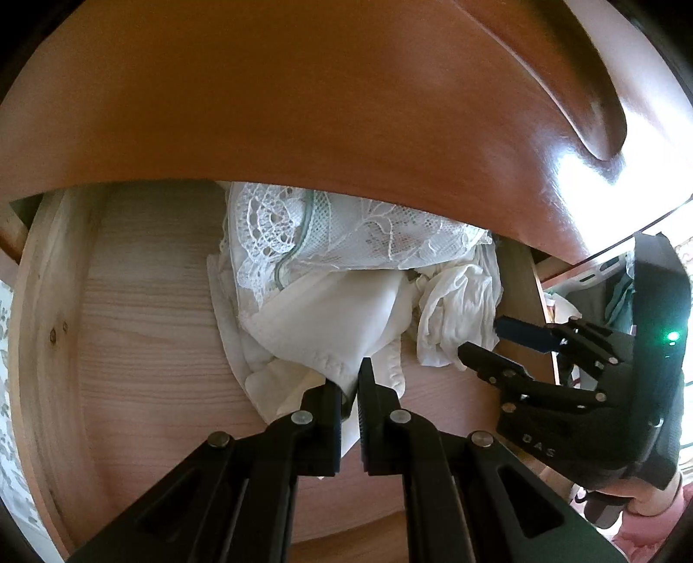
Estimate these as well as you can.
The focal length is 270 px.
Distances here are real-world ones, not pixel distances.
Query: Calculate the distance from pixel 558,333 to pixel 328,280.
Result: 192mm.
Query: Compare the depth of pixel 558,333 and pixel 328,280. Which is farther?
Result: Pixel 558,333.
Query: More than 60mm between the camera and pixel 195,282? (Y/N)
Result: Y.
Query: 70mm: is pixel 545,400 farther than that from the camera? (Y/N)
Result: Y.
